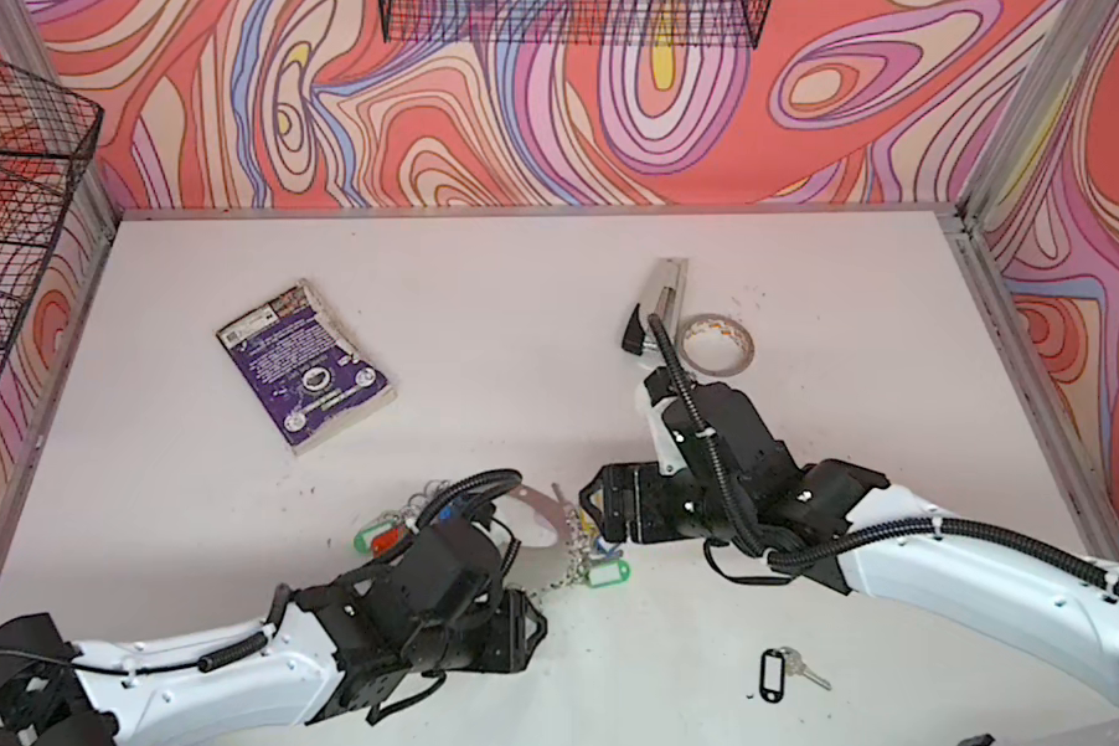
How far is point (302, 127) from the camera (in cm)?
117.8
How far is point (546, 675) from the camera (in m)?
0.852
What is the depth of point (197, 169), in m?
1.222
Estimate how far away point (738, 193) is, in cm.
128.0
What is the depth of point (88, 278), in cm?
121.5
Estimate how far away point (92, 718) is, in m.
0.441
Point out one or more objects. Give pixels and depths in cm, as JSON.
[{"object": "key with black tag", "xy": [775, 664], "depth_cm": 85.6}]
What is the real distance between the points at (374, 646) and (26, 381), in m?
0.671
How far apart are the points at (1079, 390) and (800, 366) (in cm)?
32.4
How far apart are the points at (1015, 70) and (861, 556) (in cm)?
81.7
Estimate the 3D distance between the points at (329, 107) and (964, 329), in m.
0.848
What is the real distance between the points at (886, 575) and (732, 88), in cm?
72.7
